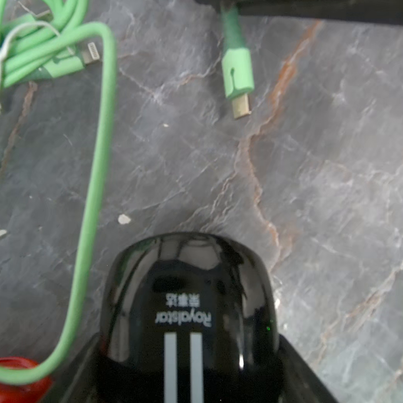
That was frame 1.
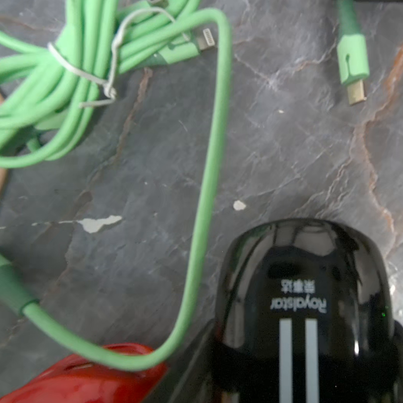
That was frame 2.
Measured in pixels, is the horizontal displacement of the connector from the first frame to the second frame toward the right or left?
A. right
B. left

A. right

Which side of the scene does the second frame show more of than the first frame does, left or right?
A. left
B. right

A. left

